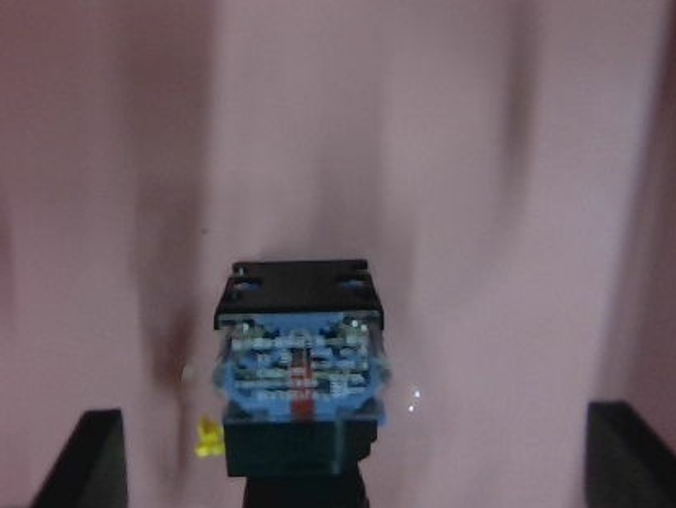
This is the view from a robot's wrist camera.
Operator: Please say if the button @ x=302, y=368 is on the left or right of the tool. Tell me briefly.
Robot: left
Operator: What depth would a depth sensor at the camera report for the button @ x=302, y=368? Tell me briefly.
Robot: Roughly 15 centimetres.
